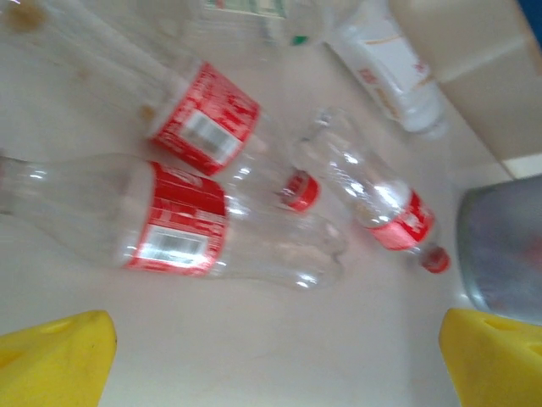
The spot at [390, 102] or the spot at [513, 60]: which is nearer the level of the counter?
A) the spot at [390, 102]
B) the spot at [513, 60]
A
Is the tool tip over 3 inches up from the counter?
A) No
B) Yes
B
